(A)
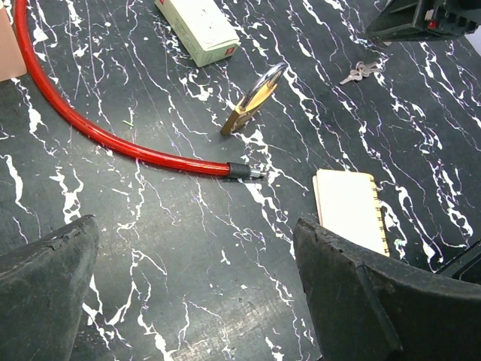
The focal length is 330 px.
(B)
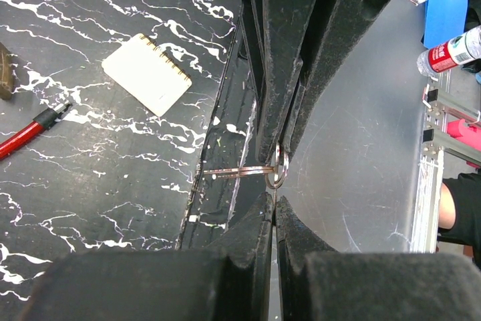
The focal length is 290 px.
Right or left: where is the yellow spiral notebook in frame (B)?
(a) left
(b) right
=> (a) left
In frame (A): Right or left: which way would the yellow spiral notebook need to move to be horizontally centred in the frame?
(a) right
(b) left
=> (b) left
